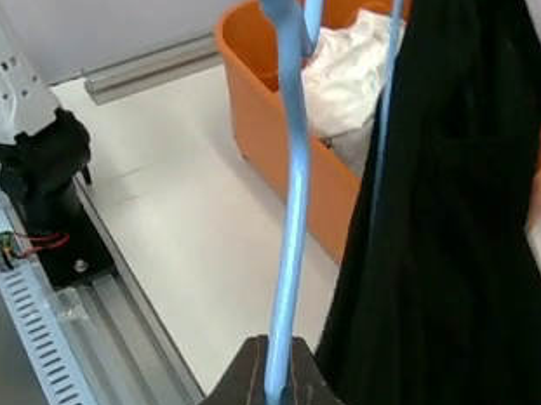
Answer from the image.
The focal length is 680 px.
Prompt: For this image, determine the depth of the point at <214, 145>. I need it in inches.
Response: 34.5 in

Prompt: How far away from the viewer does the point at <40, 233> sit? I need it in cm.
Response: 73.2 cm

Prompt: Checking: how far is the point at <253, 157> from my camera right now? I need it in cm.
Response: 81.5 cm

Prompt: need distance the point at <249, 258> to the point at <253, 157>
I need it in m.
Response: 0.132 m

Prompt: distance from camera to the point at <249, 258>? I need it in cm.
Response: 74.8 cm

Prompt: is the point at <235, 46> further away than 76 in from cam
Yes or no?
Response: no

